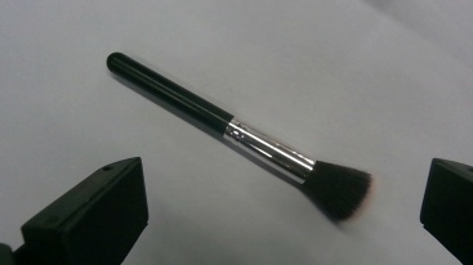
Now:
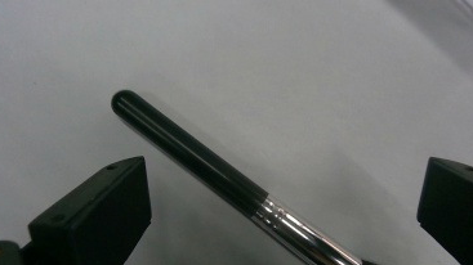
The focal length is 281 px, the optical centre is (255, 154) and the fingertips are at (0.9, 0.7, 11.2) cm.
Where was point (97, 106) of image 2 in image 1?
[95, 71]
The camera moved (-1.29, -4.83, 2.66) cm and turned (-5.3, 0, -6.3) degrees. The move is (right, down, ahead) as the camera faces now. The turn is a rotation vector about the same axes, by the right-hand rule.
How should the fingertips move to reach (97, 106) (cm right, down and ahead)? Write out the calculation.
Same point in image 1: (95, 71)
Lens distortion: small
Without the rotation = (95, 71) rotated by (5.3, 0, 6.3) degrees = (101, 24)
Shift in y = 24 - 106 = -82 px
Pixels from centre = 24 - 154 = -130 px
Depth = (focal length * move down - pixels from centre * move ahead) / shift = (281 * (-4.83) - (-130) * 2.66) / (-82) = (-1357.23 - (-345.8)) / (-82) = -1011.43 / (-82) = 12.3 cm
Right of the camera = (x - centre x) * depth / focal length = (97 - 255) * 12.3 / 281 = -6.9 cm
Down from the camera = (y - centre y) * depth / focal length = (106 - 154) * 12.3 / 281 = -2.1 cm
Offset = (right, down, depth) - fingertips = (-6.9, -2.1, 12.3) - (0.9, 0.7, 11.2) = (-7.8, -2.8, 1.1) cm
Would closing now pinch that exact spot? no
